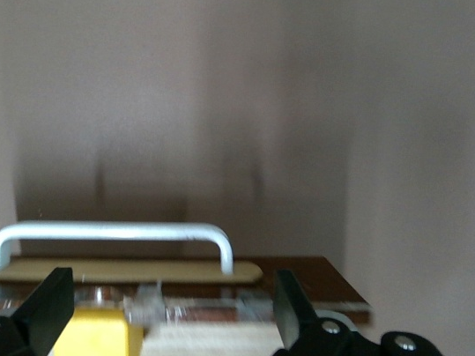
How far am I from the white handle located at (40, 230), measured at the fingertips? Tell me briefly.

Around 13.8 cm, I'd say.

